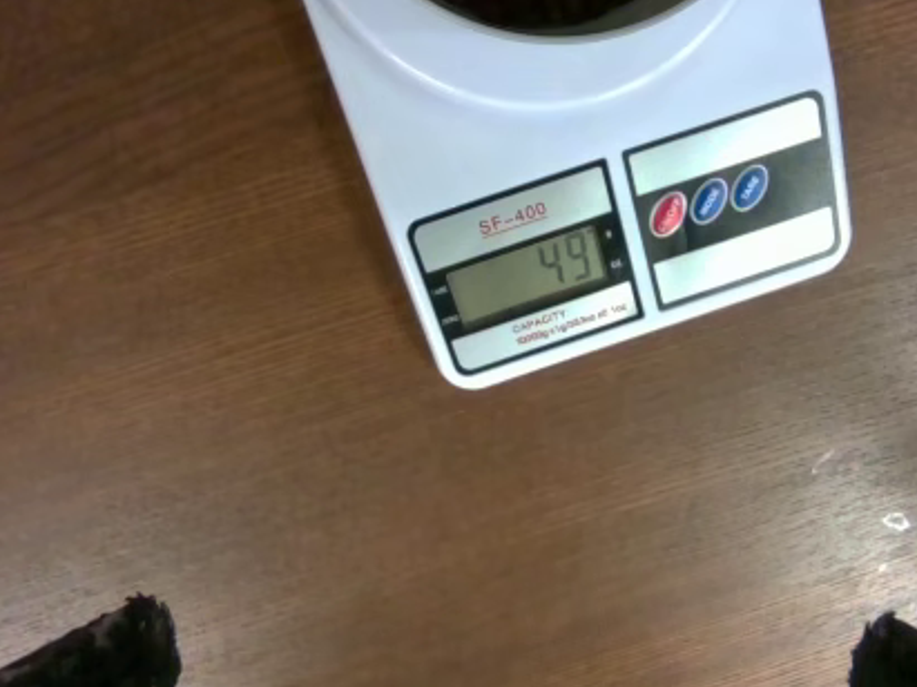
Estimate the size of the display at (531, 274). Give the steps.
True span ≈ 5.1 cm
Opposite edges: (457, 301), (599, 250)
Span in pixels = sqrt((599 - 457)^2 + (301 - 250)^2) = 151 px
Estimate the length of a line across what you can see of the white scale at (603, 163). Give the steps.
True span ≈ 15.2 cm
Opposite edges: (376, 196), (827, 46)
Span in pixels = sqrt((827 - 376)^2 + (196 - 46)^2) = 475 px
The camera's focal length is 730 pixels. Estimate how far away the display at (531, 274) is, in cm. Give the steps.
Distance = focal length * true span / span in pixels = 730 * 5.1 / 151 = 24.7 cm
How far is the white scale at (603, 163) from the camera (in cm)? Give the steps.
Distance = focal length * true span / span in pixels = 730 * 15.2 / 475 = 23.4 cm
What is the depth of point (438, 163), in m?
0.227
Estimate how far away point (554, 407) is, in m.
0.277
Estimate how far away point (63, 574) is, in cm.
27.5
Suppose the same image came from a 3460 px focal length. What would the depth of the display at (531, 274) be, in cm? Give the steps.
Distance = focal length * true span / span in pixels = 3460 * 5.1 / 151 = 116.9 cm
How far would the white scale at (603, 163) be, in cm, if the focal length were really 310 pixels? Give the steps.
Distance = focal length * true span / span in pixels = 310 * 15.2 / 475 = 9.9 cm
